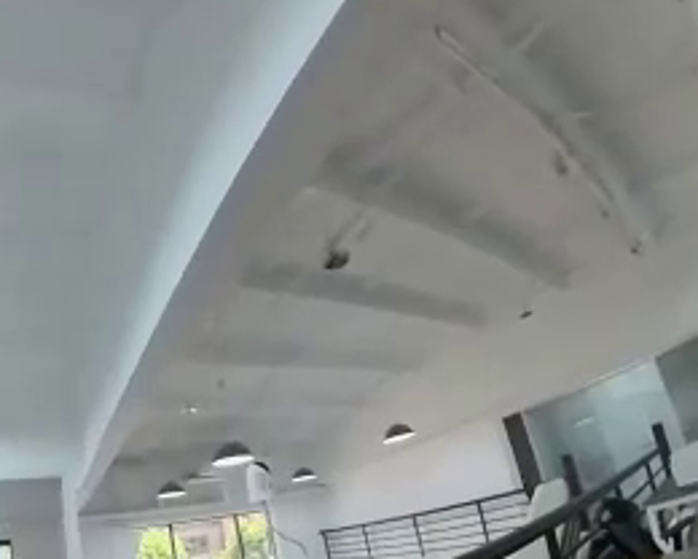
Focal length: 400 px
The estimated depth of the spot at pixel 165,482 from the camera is 19.4 ft.
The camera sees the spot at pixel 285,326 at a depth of 16.0 ft.
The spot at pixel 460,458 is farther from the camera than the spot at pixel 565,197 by 8.4 ft.
